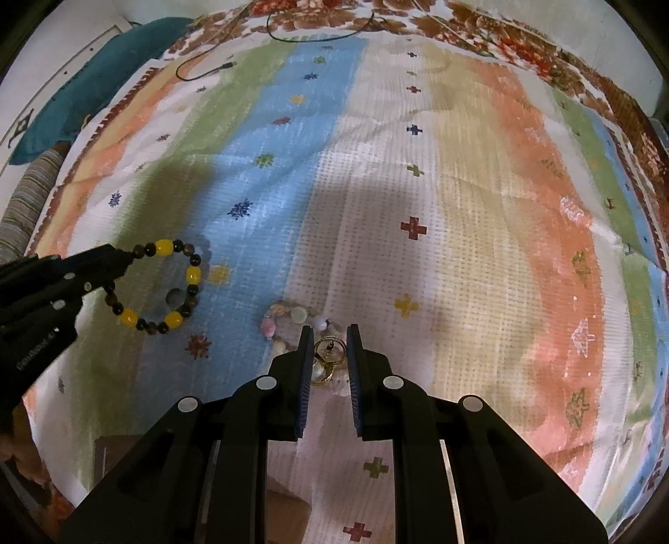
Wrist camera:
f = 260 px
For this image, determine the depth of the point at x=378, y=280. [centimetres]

Approximately 17.3 cm.

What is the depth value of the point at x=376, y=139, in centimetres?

Its depth is about 21.8 cm.

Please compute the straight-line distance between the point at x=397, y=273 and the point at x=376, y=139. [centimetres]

Estimated: 13.5 cm.

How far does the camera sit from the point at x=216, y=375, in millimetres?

The point at x=216, y=375 sits about 160 mm away.

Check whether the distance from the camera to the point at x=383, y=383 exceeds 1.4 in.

yep

